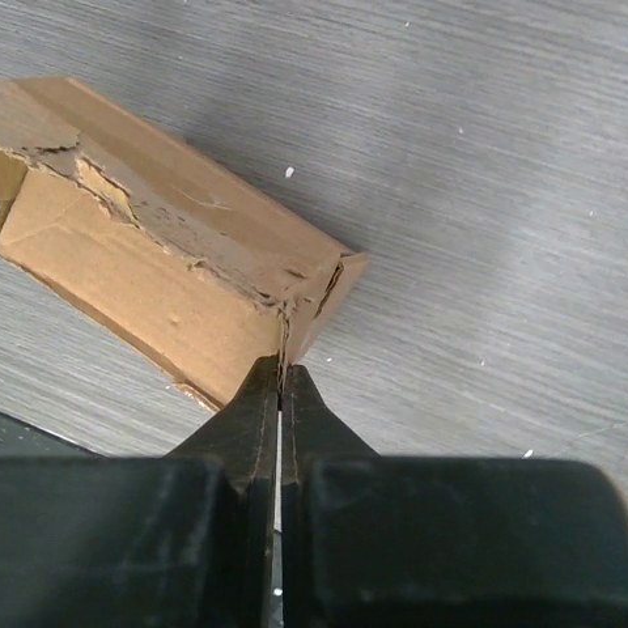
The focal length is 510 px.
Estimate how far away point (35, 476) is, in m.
0.034
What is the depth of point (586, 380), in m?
0.246
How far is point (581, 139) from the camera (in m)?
0.226
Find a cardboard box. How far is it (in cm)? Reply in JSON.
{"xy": [187, 242], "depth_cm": 11.6}
